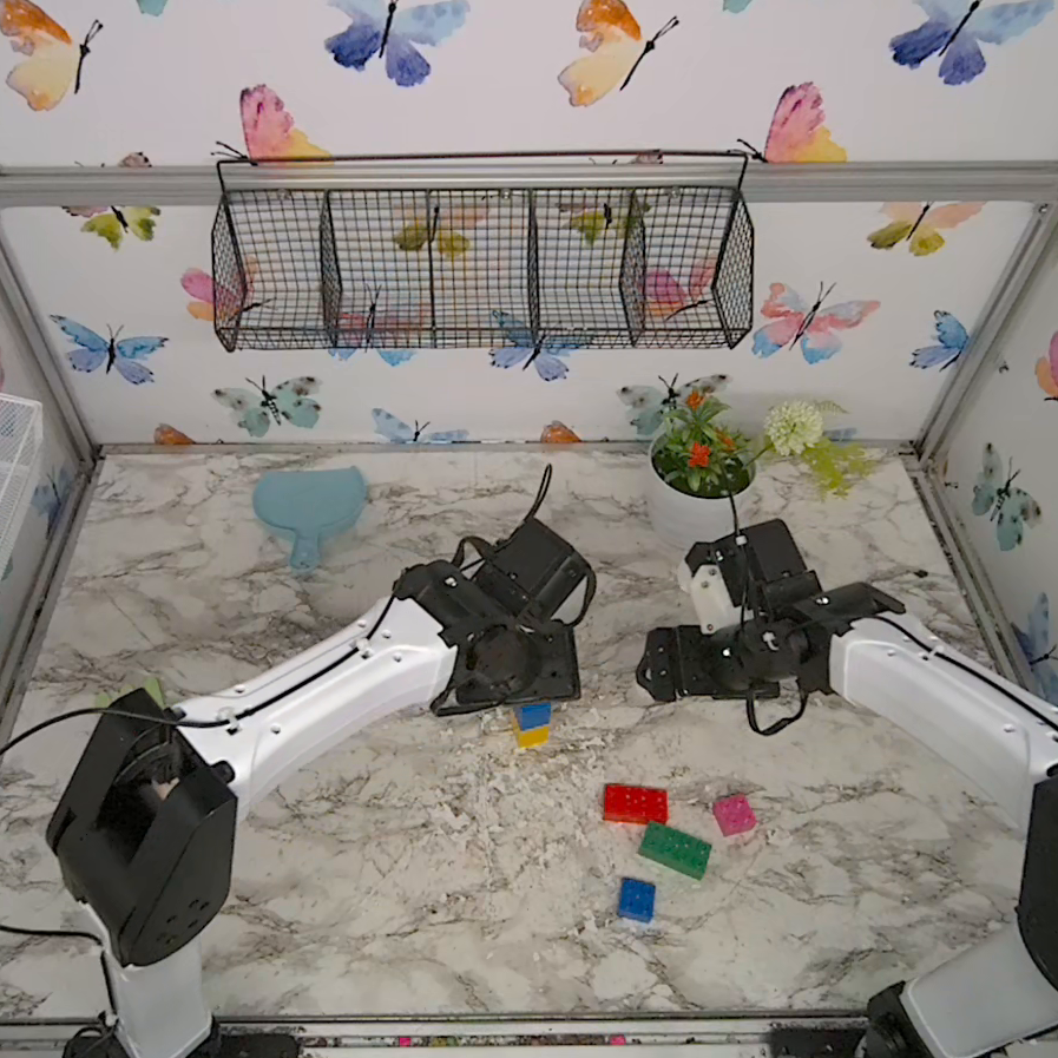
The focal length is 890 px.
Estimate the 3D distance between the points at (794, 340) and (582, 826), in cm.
67.3
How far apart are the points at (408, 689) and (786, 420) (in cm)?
62.2
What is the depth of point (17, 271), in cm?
104.6
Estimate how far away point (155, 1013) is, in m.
0.582
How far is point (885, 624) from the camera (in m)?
0.600
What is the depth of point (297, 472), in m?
1.214
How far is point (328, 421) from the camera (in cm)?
123.9
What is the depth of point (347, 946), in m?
0.826
